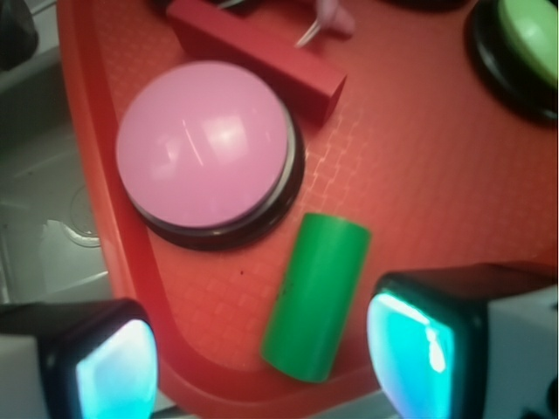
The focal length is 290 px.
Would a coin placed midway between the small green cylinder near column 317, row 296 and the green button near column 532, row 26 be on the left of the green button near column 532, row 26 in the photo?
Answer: yes
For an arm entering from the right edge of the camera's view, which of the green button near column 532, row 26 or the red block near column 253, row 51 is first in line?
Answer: the green button
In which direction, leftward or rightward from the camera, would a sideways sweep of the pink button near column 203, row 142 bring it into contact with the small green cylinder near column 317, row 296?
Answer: rightward
